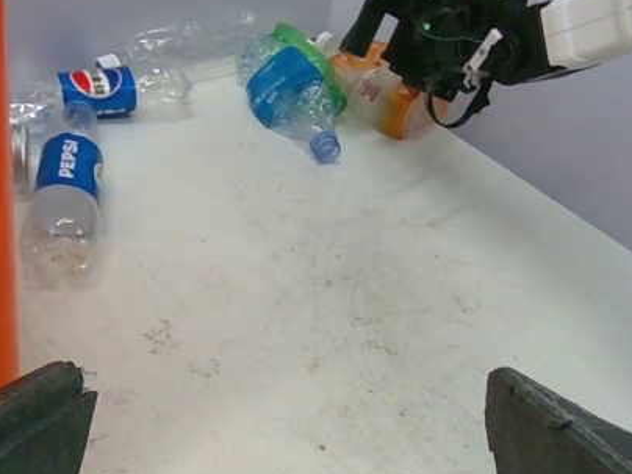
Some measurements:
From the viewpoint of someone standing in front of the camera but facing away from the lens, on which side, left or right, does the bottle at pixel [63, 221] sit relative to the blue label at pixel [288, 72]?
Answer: left
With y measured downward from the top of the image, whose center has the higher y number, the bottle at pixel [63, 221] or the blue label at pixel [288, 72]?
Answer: the bottle
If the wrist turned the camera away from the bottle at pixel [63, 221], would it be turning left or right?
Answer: right
